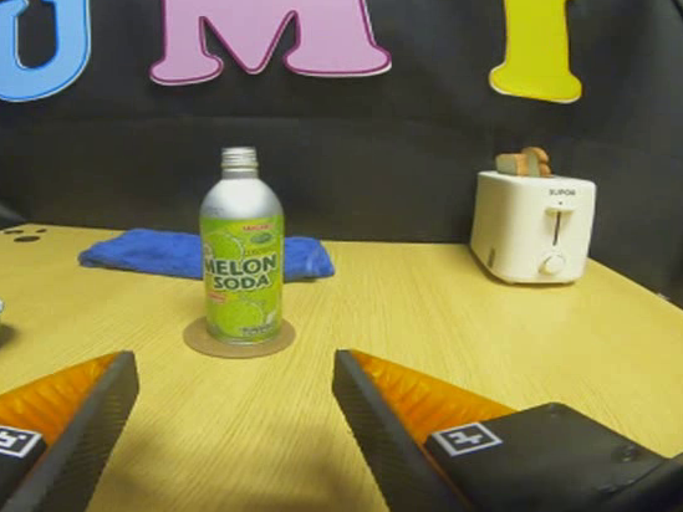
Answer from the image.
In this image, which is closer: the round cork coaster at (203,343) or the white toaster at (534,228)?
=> That would be the round cork coaster.
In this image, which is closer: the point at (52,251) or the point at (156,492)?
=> That would be the point at (156,492).
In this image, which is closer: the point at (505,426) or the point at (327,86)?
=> That would be the point at (505,426).
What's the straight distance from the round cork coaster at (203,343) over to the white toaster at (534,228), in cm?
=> Looks like 40cm.
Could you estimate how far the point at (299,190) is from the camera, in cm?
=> It's about 63cm away.
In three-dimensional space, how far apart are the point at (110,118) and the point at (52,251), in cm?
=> 28cm
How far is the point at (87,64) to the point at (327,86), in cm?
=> The distance is about 41cm.
